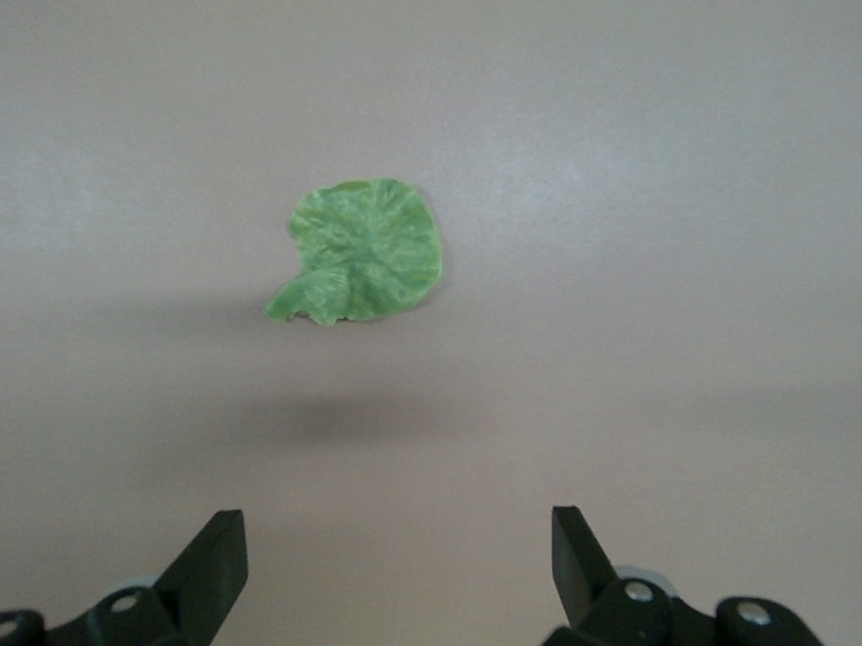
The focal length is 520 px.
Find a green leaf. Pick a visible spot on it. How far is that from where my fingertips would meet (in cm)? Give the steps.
Where the fingertips would meet: pixel (399, 514), depth ≈ 16.4 cm
Green leaf: pixel (367, 236), depth ≈ 38.4 cm
Forward = object depth - fingertip depth = 38.4 - 16.4 = 22.0 cm
Right of the fingertips ≈ -3.9 cm
Down from the fingertips ≈ -12.5 cm
Total distance = √(forward² + right² + down²) = √(22.0² + (-3.9)² + (-12.5)²) = 25.6 cm
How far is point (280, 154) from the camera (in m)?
0.375
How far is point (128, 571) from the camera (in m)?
0.428
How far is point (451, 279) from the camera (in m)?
0.389
